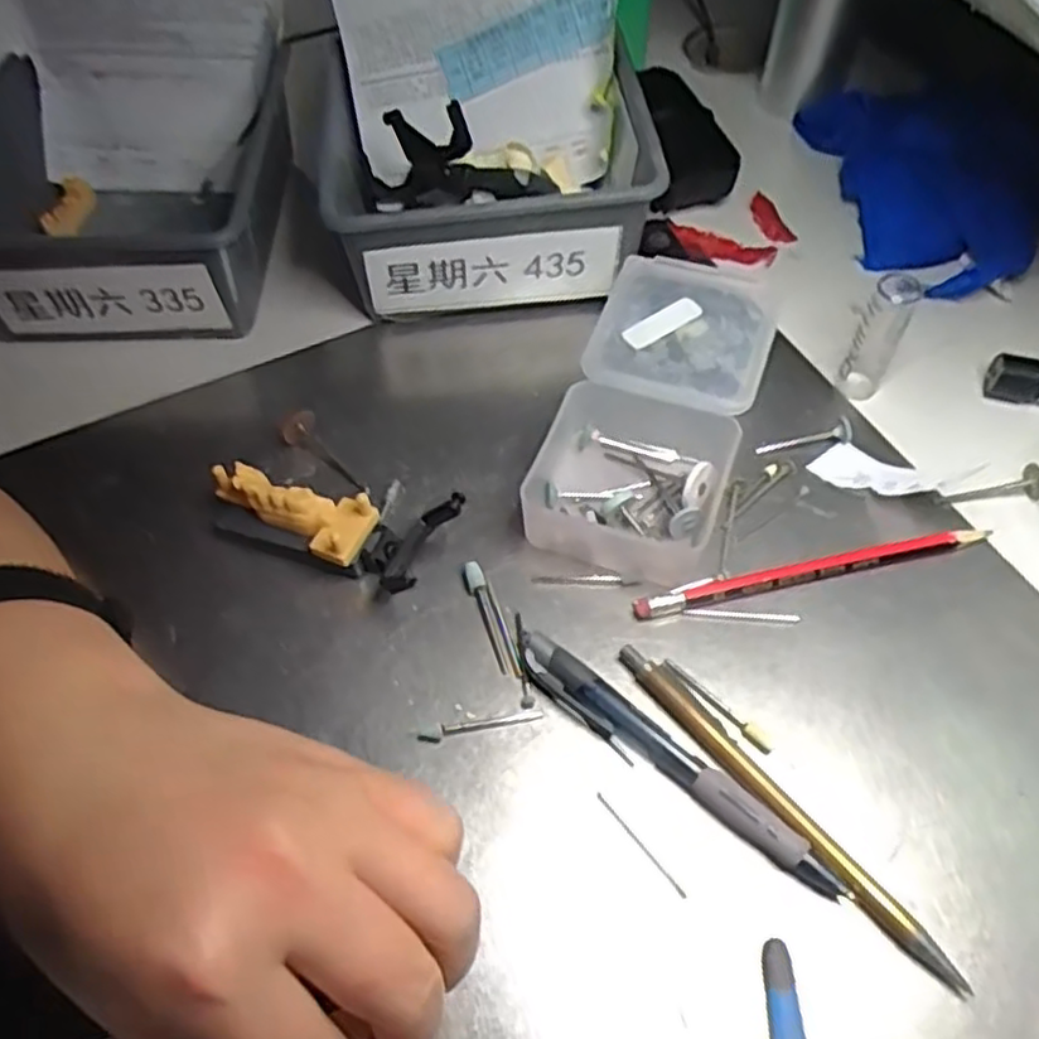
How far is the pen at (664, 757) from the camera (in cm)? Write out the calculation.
Edge pixels: (517, 641), (842, 896)
Physical size across the view ≈ 14.4 cm
Size in the image = √((842 - 517)² + (896 - 641)²) = 413 px
Focal length ≈ 850 px
Depth = focal length × physical size / size in the image = 850 × 14.4 / 413 = 29.6 cm
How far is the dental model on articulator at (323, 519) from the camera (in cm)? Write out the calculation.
Edge pixels: (210, 473), (462, 508)
Physical size across the view ≈ 10.2 cm
Size in the image = √((462 - 210)² + (508 - 473)²) = 254 px
Depth = focal length × physical size / size in the image = 850 × 10.2 / 254 = 34.1 cm
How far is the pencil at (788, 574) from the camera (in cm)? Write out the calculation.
Edge pixels: (631, 614), (986, 532)
Physical size across the view ≈ 14.4 cm
Size in the image = √((986 - 631)² + (614 - 532)²) = 364 px
Depth = focal length × physical size / size in the image = 850 × 14.4 / 364 = 33.6 cm
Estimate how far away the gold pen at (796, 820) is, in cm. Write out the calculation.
Edge pixels: (623, 647), (969, 996)
Physical size across the view ≈ 16.6 cm
Size in the image = √((969 - 623)² + (996 - 647)²) = 491 px
Depth = focal length × physical size / size in the image = 850 × 16.6 / 491 = 28.7 cm
